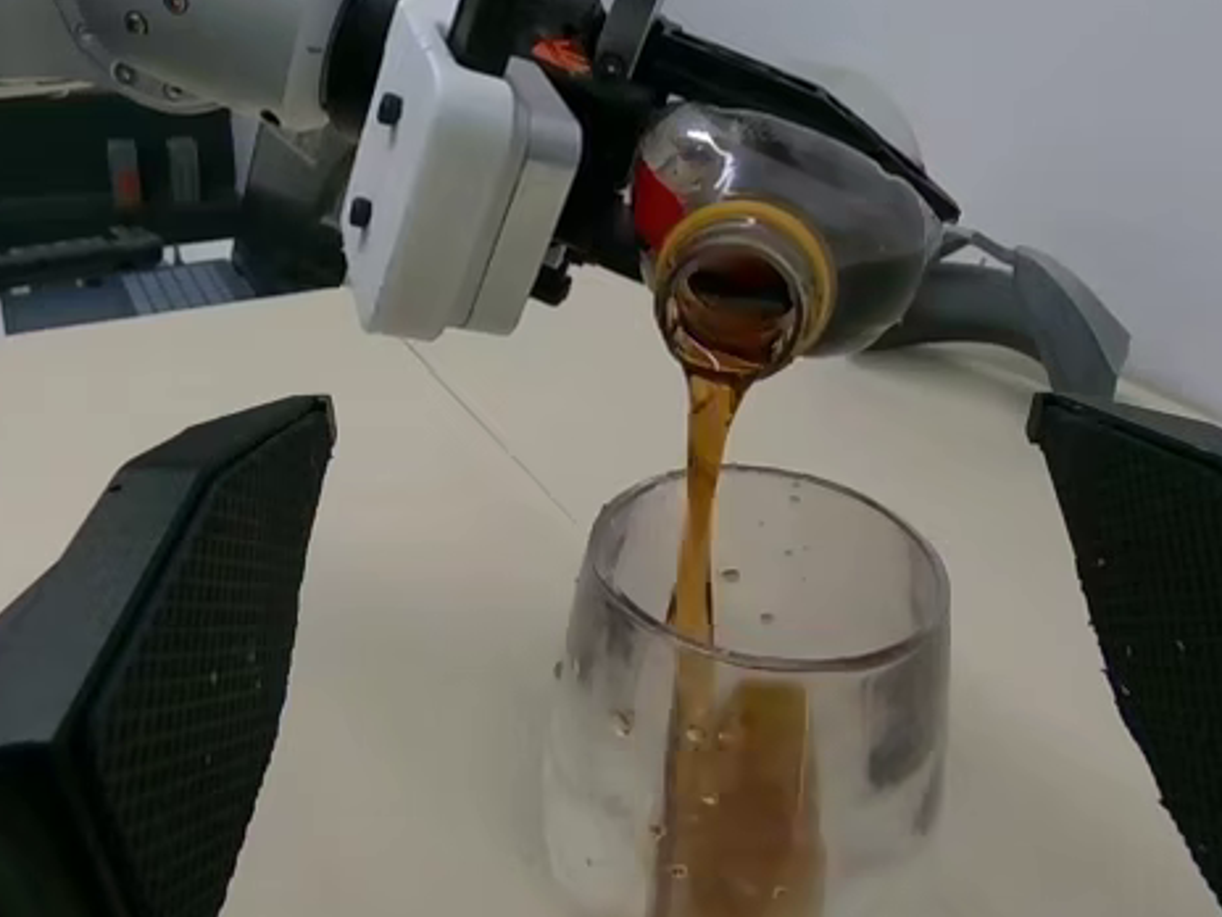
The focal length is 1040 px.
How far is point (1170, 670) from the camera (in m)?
0.078
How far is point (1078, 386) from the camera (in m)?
0.512
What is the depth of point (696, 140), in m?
0.182
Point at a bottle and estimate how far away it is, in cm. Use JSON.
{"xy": [788, 249], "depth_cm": 17.0}
